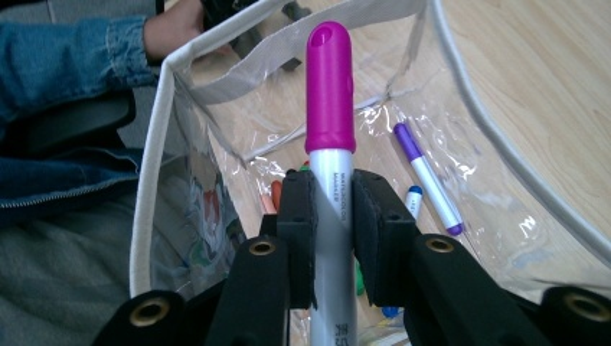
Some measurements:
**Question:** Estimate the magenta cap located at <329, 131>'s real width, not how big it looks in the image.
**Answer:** 1.7 centimeters

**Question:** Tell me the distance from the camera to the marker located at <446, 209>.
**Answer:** 32.3 centimeters

